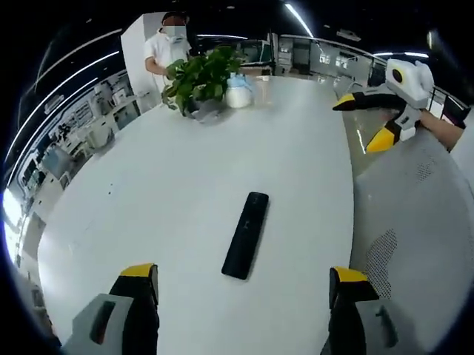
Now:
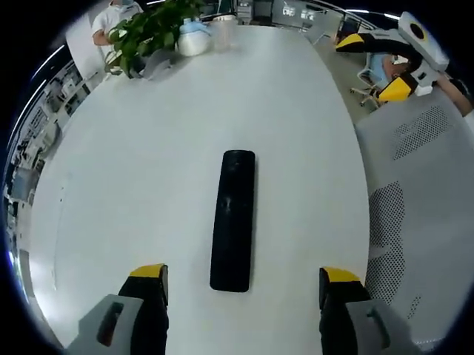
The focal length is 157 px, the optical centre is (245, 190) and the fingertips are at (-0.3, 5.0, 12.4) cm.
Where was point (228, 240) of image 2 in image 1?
[241, 245]
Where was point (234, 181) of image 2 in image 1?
[252, 211]
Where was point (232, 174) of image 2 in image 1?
[253, 206]
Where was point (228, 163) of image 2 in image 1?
[251, 199]
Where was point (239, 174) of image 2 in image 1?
[256, 207]
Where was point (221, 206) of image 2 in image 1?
[240, 225]
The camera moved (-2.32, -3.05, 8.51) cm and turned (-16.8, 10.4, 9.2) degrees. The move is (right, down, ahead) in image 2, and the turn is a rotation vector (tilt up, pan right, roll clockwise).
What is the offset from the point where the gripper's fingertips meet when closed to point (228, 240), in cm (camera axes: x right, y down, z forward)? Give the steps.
In image 1: (241, 245)
Lens distortion: small
Without the rotation = (241, 245) rotated by (16.8, -10.4, -9.2) degrees = (218, 200)
Parallax in y = 200 - 240 = -40 px
Pixels from centre = 200 - 190 = 10 px
Depth = (focal length * move down - pixels from centre * move ahead) / parallax = (157 * (-3.05) - 10 * 8.51) / (-40) = (-478.85 - 85.1) / (-40) = -563.95 / (-40) = 14.1 cm
Right of the camera ≈ -1.6 cm
Down from the camera ≈ 4.8 cm
From the fingertips = (right, down, depth) - fingertips = (-1.6, 4.8, 14.1) - (-0.3, 5.0, 12.4) = (-1.3, -0.2, 1.7) cm
Is that point where the fingertips would close? no
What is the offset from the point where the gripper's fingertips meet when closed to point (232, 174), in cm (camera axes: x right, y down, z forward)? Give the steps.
In image 1: (253, 206)
Lens distortion: too large to triangulate
Estimated depth ≈ 16.4 cm
Right of the camera = (x - centre x) * depth / focal length = (232 - 245) * 16.4 / 157 = -1.4 cm
Down from the camera = (y - centre y) * depth / focal length = (174 - 190) * 16.4 / 157 = -1.7 cm
From the fingertips = (right, down, depth) - fingertips = (-1.4, -1.7, 16.4) - (-0.3, 5.0, 12.4) = (-1.1, -6.7, 4.0) cm
Is that point where the fingertips would close? no
